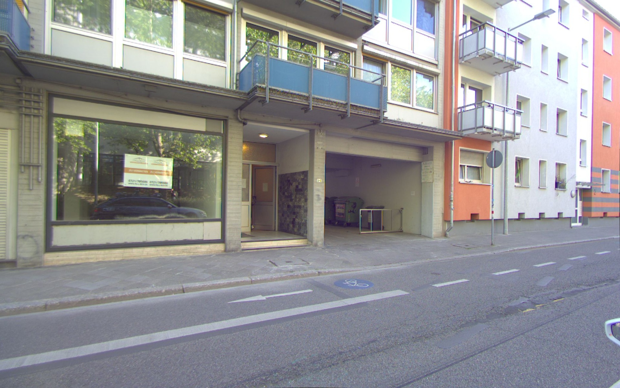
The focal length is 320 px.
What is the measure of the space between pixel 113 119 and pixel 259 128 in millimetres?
3764

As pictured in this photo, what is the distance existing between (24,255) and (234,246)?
13.6 feet

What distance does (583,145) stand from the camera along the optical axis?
61.0 feet

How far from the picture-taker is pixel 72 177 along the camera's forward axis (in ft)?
35.4

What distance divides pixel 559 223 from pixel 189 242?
1919cm

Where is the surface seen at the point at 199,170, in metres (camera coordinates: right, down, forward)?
(-3.84, -0.83, 10.80)

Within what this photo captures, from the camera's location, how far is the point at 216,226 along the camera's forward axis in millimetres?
8113

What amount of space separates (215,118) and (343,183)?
33.1ft

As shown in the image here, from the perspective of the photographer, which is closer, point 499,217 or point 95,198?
point 499,217

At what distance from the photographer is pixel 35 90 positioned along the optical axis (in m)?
6.22

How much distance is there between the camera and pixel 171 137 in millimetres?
8844

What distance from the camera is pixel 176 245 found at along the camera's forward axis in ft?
25.1

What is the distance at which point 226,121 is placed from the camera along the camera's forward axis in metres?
8.12

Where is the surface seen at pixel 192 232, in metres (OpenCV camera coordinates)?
(-2.96, 0.87, 7.85)

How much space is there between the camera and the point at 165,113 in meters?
7.52

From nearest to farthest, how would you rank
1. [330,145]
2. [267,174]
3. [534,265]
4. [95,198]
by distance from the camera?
1. [534,265]
2. [330,145]
3. [267,174]
4. [95,198]

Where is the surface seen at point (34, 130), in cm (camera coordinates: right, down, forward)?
(-543, -123, 621)

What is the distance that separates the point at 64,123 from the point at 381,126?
821 cm

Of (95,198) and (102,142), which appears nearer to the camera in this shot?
(102,142)

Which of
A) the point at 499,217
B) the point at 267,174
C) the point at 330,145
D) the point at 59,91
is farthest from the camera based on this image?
the point at 499,217

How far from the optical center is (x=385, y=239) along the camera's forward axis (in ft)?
35.2

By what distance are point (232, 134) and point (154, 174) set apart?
81.9 inches

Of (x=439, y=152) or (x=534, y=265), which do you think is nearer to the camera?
(x=534, y=265)
